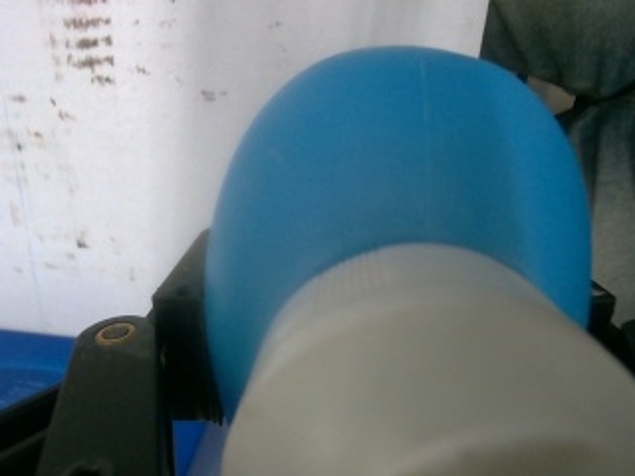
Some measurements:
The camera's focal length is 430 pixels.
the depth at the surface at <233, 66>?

Roughly 260 millimetres.

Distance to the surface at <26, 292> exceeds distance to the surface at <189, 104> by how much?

Roughly 54 millimetres.

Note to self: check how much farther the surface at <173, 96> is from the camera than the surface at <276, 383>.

Roughly 207 millimetres.

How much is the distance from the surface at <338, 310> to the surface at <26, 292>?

Roughly 342 millimetres.

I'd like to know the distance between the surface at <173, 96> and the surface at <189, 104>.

Roughly 11 millimetres.

